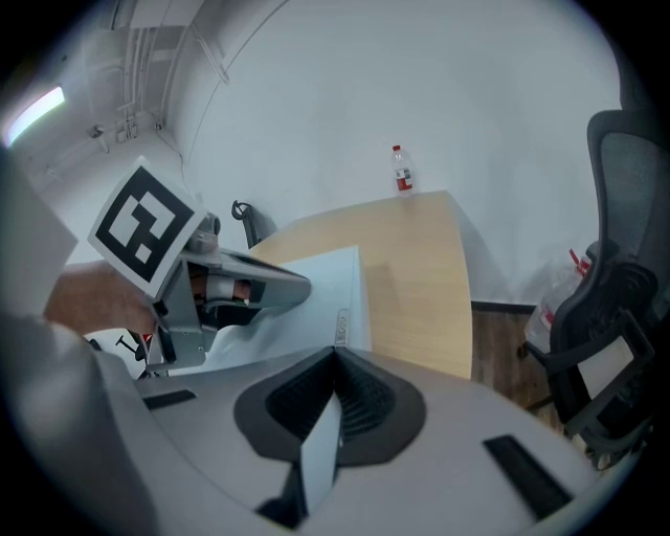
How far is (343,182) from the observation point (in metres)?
0.816

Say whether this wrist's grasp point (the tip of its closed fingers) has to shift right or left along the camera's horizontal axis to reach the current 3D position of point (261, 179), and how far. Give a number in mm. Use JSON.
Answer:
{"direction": "left", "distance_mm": 592}

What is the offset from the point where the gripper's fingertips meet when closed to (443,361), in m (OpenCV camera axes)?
(0.118, 0.045, 0.026)

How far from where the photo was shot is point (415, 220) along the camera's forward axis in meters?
0.429

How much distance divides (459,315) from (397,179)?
2.156 ft

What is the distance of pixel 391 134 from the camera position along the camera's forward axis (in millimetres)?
556

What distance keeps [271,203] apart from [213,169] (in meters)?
0.978

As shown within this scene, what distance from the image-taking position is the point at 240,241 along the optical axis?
1798 mm

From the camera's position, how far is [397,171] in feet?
1.965

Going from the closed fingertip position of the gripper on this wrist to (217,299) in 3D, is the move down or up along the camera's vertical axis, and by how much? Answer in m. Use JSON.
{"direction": "up", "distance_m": 0.026}

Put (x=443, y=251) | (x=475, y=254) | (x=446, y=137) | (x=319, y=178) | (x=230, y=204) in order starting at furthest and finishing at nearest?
(x=230, y=204)
(x=319, y=178)
(x=475, y=254)
(x=446, y=137)
(x=443, y=251)

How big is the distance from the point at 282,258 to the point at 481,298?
1130 mm

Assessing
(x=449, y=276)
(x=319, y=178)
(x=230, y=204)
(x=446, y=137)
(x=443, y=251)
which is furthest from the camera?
(x=230, y=204)

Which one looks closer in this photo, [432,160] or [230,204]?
[432,160]

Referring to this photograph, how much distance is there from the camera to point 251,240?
1315 millimetres

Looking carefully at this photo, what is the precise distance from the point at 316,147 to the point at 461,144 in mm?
709

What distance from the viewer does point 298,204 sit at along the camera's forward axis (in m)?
1.073

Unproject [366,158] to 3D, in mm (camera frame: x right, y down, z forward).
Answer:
(146, -537, 677)

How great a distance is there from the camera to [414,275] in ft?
0.825

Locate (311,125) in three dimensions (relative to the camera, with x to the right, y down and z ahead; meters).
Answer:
(-0.139, -0.774, 0.676)

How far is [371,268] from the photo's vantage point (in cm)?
31.5

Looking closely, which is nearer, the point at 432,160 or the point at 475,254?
the point at 432,160

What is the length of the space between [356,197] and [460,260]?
72.0 centimetres

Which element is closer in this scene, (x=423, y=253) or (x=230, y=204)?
(x=423, y=253)

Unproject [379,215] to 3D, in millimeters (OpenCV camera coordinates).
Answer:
(161, -202, 572)

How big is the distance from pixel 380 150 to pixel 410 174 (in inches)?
7.11

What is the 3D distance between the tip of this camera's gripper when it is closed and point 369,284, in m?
0.185
